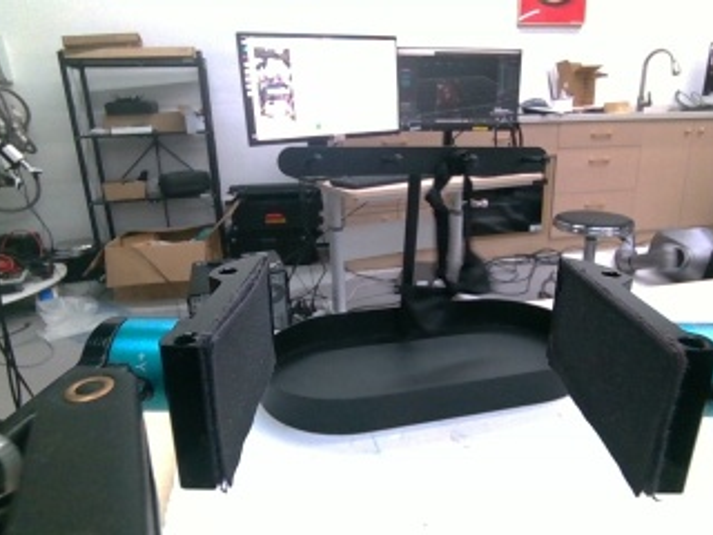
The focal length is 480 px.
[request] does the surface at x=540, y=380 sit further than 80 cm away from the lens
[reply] no
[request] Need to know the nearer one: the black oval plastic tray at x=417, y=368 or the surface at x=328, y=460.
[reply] the surface at x=328, y=460
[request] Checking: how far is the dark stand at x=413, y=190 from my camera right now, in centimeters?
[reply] ~43.7 cm
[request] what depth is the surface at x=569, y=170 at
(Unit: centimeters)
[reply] ~288.5 cm
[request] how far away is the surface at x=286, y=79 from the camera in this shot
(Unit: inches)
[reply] ~65.0 in
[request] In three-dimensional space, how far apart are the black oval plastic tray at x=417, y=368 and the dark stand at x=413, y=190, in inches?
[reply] ~6.4 in
